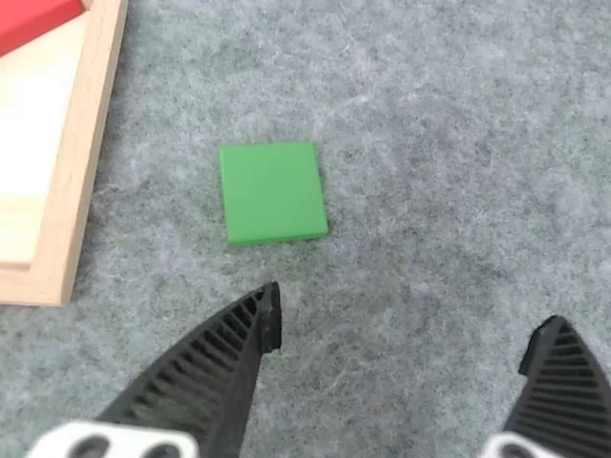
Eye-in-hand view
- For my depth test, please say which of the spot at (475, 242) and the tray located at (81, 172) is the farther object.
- the spot at (475, 242)
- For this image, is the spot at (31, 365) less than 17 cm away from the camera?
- yes
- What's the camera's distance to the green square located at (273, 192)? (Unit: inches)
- 6.2 in
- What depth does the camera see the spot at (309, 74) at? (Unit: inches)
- 7.1 in
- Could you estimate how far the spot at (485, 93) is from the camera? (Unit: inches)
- 7.6 in
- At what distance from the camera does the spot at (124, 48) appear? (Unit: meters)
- 0.170 m
